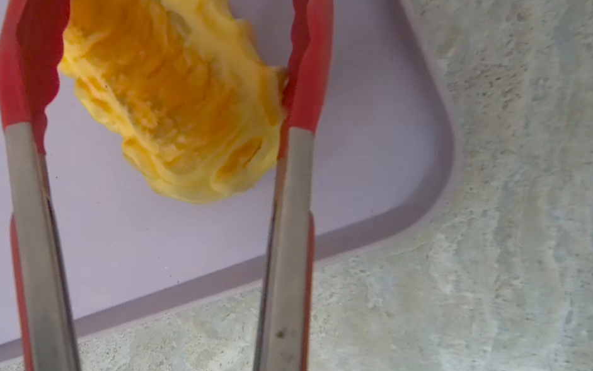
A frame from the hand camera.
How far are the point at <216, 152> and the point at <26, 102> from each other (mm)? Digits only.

70

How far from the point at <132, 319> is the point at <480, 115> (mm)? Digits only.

162

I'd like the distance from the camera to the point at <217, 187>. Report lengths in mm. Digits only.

158

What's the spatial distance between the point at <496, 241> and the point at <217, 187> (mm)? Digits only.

103

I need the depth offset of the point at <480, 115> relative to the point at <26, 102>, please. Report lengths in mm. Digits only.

91

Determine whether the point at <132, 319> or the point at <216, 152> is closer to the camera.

point at <216, 152>

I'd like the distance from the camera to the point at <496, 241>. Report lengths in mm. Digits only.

182

